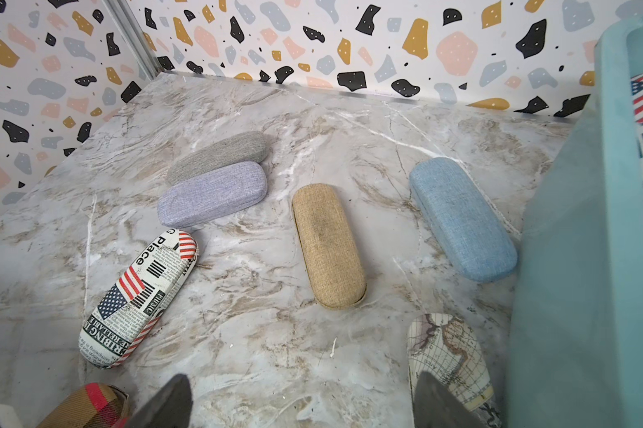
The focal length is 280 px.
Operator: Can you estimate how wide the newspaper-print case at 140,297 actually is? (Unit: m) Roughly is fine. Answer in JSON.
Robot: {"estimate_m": 0.06}
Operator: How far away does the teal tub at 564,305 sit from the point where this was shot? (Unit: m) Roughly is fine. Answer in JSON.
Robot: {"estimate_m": 0.17}
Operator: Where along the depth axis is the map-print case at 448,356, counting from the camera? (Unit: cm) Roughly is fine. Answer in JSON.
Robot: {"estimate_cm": 23}
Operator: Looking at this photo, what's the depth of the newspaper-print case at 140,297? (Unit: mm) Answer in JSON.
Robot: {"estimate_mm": 318}
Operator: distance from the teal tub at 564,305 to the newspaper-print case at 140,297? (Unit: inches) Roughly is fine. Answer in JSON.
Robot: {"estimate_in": 15}
